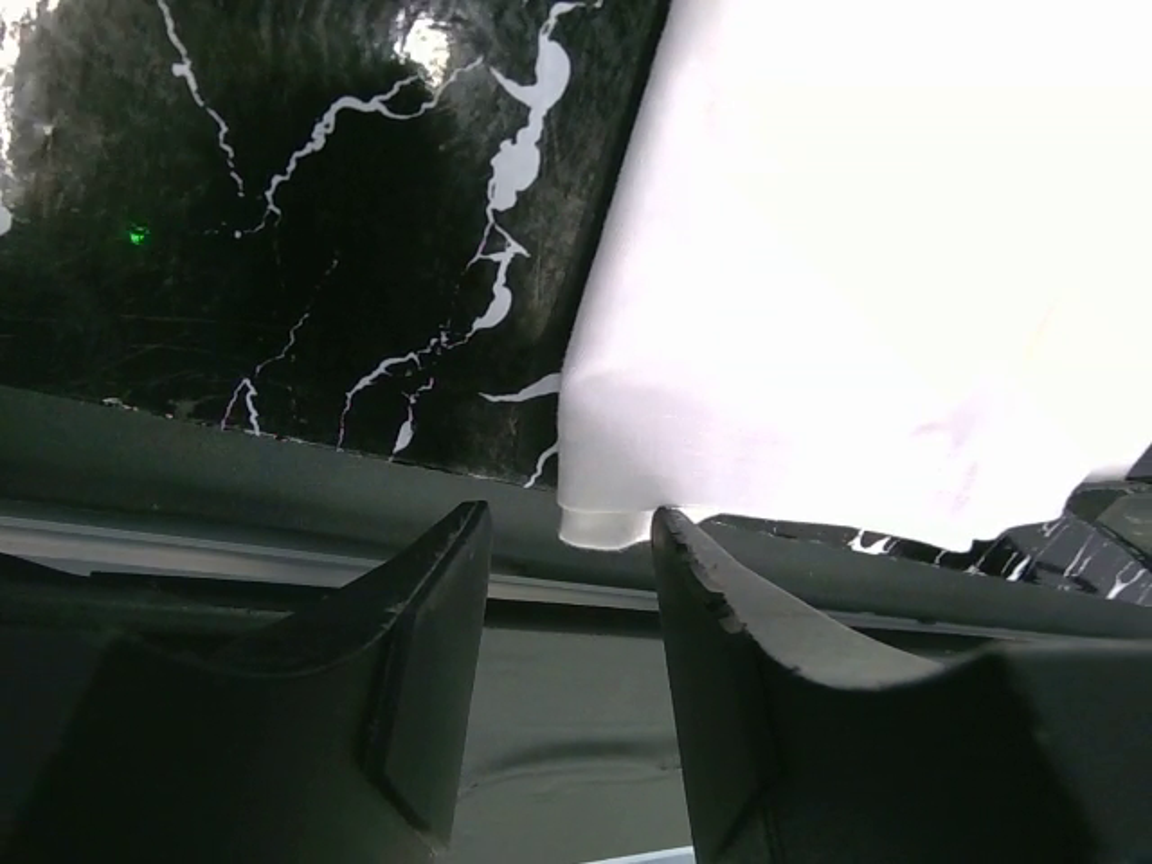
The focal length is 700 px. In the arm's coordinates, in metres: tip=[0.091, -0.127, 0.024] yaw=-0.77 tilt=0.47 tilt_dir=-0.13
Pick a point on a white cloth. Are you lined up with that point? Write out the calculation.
White cloth: pixel (866, 310)
Going straight down, the gripper lands at: (539, 477)
Error right in the image ≈ 0.083 m
Error up in the image ≈ 0.031 m
Image right, in the arm's axes = (cos(yaw), sin(yaw)) = (cos(-0.77), sin(-0.77)) = (0.718, -0.696)
Image up, in the arm's axes = (-sin(yaw), cos(yaw)) = (0.696, 0.718)
Move = error right * image right + error up * image up = 0.083 * (0.718, -0.696) + 0.031 * (0.696, 0.718) = (0.081, -0.036) m
Goal = tip + move = (0.091, -0.127) + (0.081, -0.036) = (0.172, -0.163) m
Length of the move = sqrt(0.081^2 + (-0.036)^2) = 0.089 m
Lined up (within 0.02 m)? 0.089 >= 0.02, so no
